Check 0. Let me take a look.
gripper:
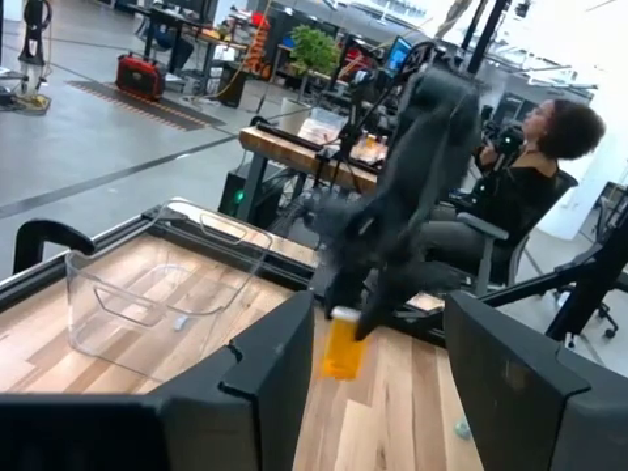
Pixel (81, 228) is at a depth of 7.9 feet.
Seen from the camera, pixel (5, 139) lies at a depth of 10.3 feet.
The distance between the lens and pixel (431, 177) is 1.2 feet.
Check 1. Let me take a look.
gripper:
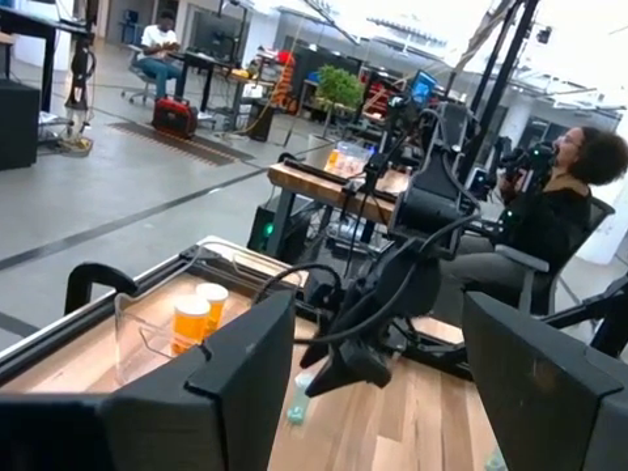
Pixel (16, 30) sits 11.8 feet from the camera.
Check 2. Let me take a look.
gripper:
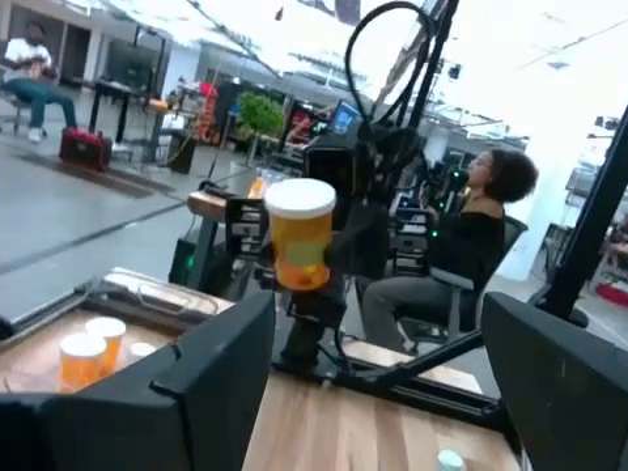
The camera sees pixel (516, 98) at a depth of 15.2 feet.
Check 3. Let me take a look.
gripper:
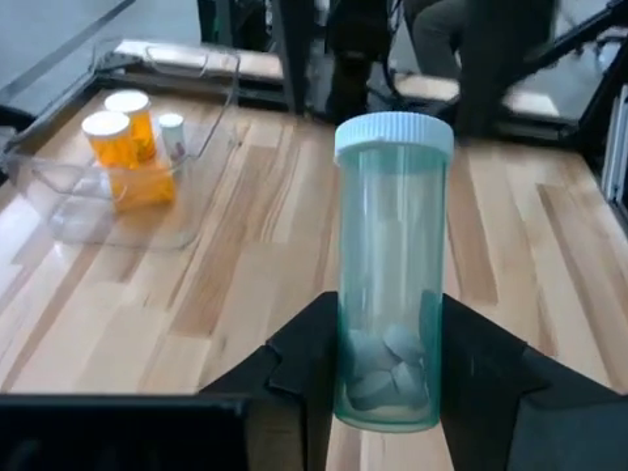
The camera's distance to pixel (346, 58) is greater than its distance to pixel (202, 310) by 0.6 feet.
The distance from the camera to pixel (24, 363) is 1.2 feet.
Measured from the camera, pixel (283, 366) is 0.2 feet away.
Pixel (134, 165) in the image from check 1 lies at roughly 13.5 feet from the camera.
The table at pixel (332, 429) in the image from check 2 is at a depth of 1.9 feet.
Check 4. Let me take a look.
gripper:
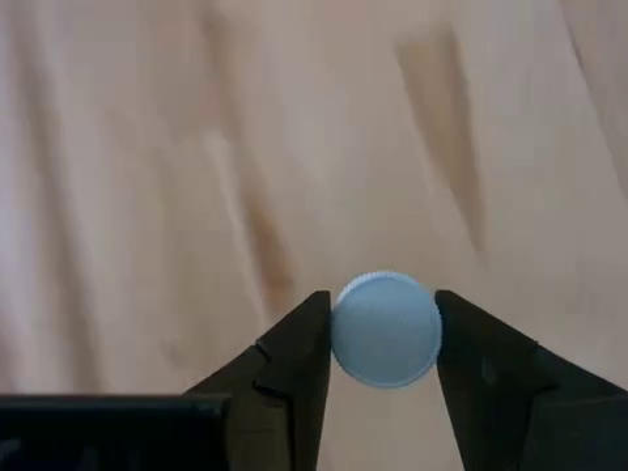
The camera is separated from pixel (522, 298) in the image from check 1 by 5.4 feet.
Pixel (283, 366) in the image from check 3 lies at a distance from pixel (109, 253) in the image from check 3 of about 1.4 feet.
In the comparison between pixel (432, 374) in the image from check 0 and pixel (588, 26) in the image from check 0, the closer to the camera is pixel (432, 374) in the image from check 0.
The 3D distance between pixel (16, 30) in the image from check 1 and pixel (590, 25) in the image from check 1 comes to 17.5 feet.
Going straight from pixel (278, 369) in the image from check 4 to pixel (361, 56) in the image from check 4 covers 0.6 feet.
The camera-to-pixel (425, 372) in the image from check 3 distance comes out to 0.3 feet.
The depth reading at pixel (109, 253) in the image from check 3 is 1.4 feet.
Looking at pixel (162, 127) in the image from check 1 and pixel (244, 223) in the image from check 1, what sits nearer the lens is pixel (244, 223) in the image from check 1.
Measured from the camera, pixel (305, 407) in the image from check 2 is 2.0 feet away.
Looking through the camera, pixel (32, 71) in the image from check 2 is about 16.2 feet away.
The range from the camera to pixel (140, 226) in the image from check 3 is 1.5 feet.
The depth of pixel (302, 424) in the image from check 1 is 1.8 feet.
